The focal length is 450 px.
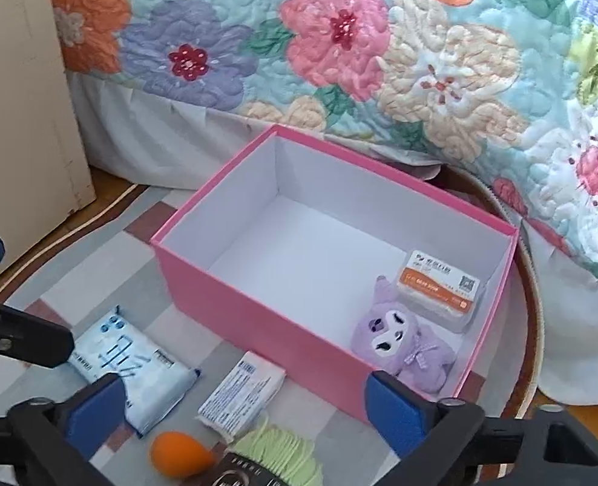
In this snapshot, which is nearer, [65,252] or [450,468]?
[450,468]

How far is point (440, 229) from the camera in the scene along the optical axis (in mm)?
456

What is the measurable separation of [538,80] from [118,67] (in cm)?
45.9

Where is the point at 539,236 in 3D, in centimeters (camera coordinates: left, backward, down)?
(-23.4, -39.3, -1.0)

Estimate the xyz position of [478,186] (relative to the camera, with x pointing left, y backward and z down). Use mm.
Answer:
(-185, -436, -60)

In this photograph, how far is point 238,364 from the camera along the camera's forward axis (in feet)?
1.302

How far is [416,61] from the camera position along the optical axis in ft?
1.234

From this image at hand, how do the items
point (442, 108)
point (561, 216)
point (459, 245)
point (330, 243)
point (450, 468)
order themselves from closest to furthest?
point (450, 468) < point (561, 216) < point (442, 108) < point (459, 245) < point (330, 243)

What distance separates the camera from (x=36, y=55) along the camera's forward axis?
394 millimetres

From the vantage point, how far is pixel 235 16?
1.504 ft

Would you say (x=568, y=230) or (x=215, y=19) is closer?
(x=568, y=230)

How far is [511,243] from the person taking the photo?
0.405 metres

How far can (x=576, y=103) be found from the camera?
31.5 centimetres

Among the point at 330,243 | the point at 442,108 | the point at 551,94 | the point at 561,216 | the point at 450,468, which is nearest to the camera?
the point at 450,468

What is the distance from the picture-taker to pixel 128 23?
0.452 metres

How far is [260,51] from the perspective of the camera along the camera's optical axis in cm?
49.0

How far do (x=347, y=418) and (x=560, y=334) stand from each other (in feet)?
0.779

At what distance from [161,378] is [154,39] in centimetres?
37.6

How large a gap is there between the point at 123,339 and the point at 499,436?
0.385 metres

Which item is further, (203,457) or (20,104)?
(20,104)

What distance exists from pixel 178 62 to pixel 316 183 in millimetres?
218

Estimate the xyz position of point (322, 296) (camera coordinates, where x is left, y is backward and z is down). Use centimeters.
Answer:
(-2.6, -47.5, 5.6)

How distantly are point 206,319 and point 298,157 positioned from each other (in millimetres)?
208
